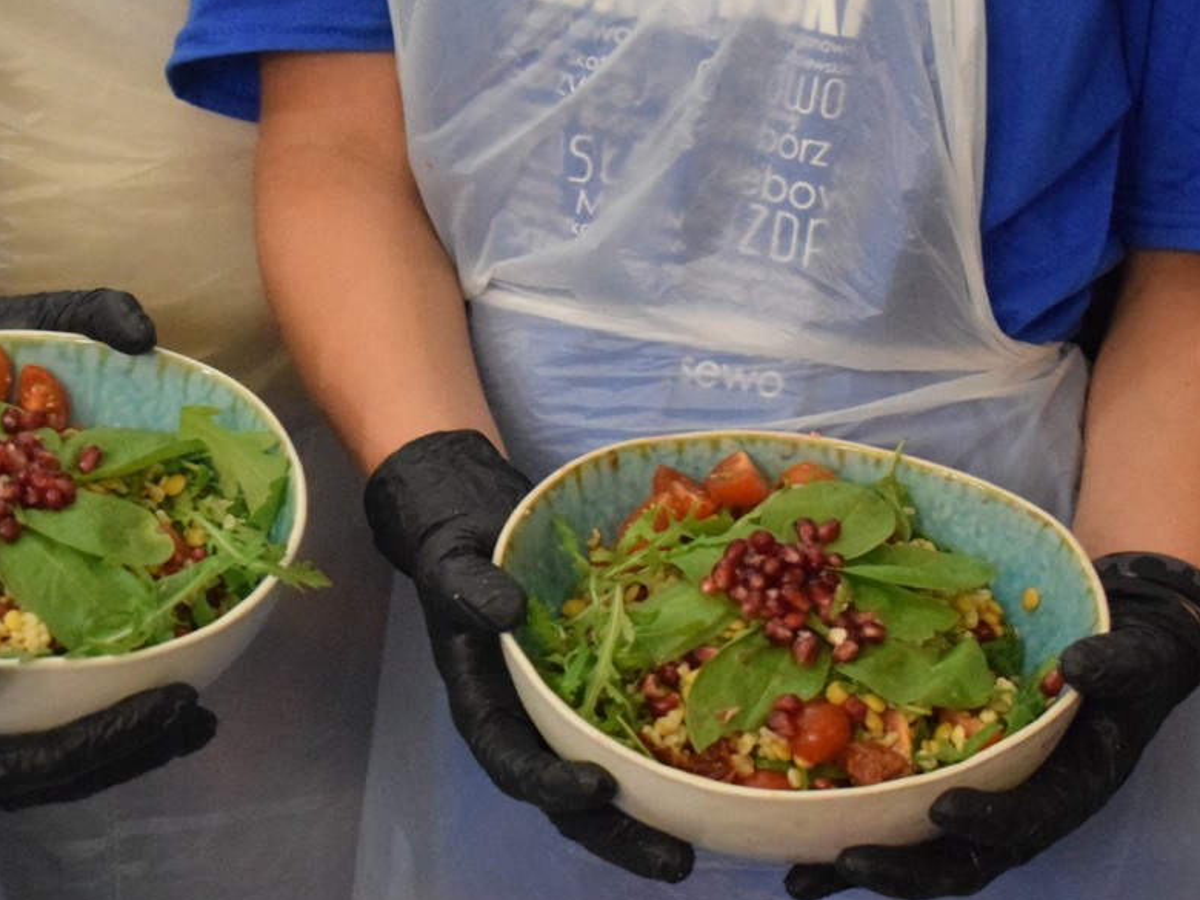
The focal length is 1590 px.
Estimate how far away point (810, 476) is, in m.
0.823
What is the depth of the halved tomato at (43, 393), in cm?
89.1
